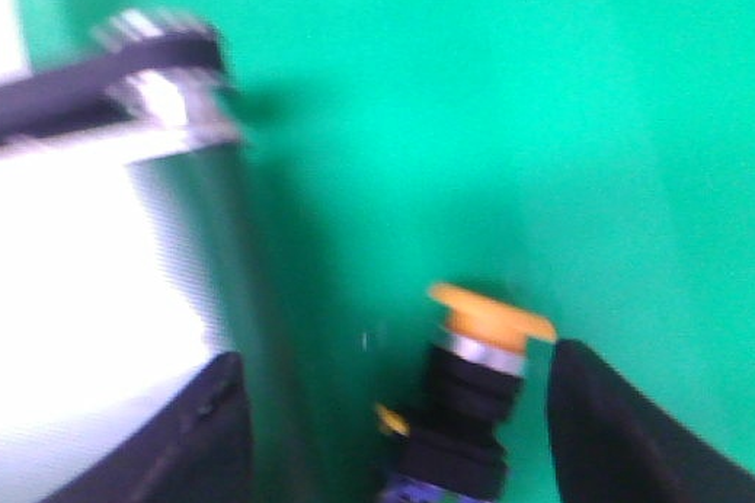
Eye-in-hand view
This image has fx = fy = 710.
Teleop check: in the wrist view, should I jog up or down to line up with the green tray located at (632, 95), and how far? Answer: 0.019 metres up
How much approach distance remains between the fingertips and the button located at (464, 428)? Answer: 0.071 metres
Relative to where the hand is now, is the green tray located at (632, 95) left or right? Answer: right
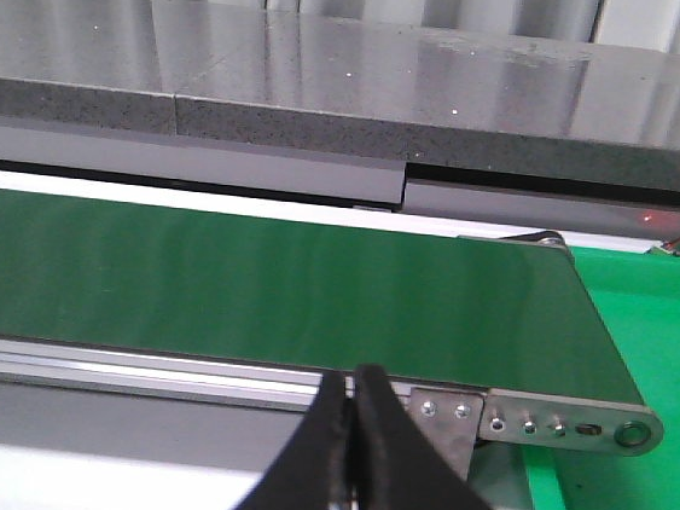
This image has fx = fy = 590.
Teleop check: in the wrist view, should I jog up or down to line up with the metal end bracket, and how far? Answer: 0.099 metres down
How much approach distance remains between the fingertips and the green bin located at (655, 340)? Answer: 0.293 metres
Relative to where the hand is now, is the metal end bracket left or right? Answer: right
